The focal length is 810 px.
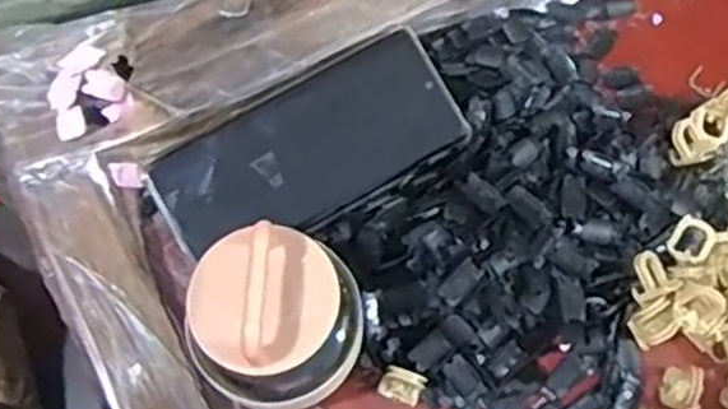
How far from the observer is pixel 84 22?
474 millimetres

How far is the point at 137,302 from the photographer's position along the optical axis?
1.402 feet

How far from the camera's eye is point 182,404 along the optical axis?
1.340 ft

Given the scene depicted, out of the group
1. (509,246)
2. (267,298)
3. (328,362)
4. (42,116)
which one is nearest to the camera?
(267,298)

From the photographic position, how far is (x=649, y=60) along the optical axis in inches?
19.00

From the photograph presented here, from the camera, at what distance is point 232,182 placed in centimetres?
43.7

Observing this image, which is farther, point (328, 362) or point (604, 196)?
point (604, 196)

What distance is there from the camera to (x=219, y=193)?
43.7cm

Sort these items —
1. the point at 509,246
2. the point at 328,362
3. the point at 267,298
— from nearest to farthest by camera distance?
1. the point at 267,298
2. the point at 328,362
3. the point at 509,246

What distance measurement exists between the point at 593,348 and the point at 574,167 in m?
0.097

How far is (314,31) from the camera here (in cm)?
45.5

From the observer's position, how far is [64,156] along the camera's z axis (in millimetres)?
451

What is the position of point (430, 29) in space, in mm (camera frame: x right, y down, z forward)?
(39, -102, 468)

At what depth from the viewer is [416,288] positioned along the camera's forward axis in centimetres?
42.2

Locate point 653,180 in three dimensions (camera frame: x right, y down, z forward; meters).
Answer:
(0.158, -0.013, 0.432)

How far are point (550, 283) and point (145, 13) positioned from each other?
27.3 centimetres

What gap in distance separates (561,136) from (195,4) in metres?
0.221

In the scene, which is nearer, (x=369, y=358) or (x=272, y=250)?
(x=272, y=250)

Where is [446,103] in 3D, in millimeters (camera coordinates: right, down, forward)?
(46, -56, 446)

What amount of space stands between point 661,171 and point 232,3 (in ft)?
0.851

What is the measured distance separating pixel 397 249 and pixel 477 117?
0.089m

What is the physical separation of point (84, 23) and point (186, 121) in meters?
0.088

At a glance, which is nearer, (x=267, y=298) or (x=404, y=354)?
(x=267, y=298)
